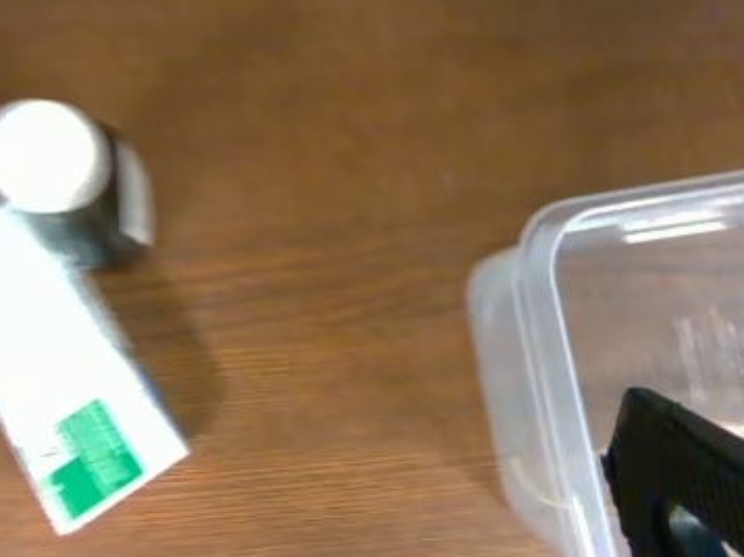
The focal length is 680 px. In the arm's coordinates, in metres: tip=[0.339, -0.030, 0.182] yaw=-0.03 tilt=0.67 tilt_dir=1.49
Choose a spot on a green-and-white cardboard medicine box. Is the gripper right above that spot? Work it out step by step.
Green-and-white cardboard medicine box: at (23, 316)
Going straight down, the gripper lands at: (267, 370)
Gap right in the picture ≈ -0.092 m
Gap up in the picture ≈ 0.020 m
Picture right, in the arm's axes = (cos(yaw), sin(yaw)) = (cos(-0.03), sin(-0.03)) = (1.000, -0.030)
Picture up, in the arm's axes = (-sin(yaw), cos(yaw)) = (0.030, 1.000)
Move = gap right · picture right + gap up · picture up = -0.092 · (1.000, -0.030) + 0.020 · (0.030, 1.000) = (-0.091, 0.023) m
Goal = tip + move = (0.339, -0.030) + (-0.091, 0.023) = (0.248, -0.007) m
Distance to move = √((-0.091)² + 0.023²) = 0.094 m
Lined up (within 0.02 m)? 0.094 ≥ 0.02, so no
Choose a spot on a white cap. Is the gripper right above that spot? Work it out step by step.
White cap: at (42, 144)
Going straight down, the gripper lands at: (267, 370)
Gap right in the picture ≈ -0.064 m
Gap up in the picture ≈ 0.065 m
Picture right, in the arm's axes = (cos(yaw), sin(yaw)) = (cos(-0.03), sin(-0.03)) = (1.000, -0.030)
Picture up, in the arm's axes = (-sin(yaw), cos(yaw)) = (0.030, 1.000)
Move = gap right · picture right + gap up · picture up = -0.064 · (1.000, -0.030) + 0.065 · (0.030, 1.000) = (-0.062, 0.067) m
Goal = tip + move = (0.339, -0.030) + (-0.062, 0.067) = (0.277, 0.037) m
Distance to move = √((-0.062)² + 0.067²) = 0.091 m
Lined up (within 0.02 m)? 0.091 ≥ 0.02, so no
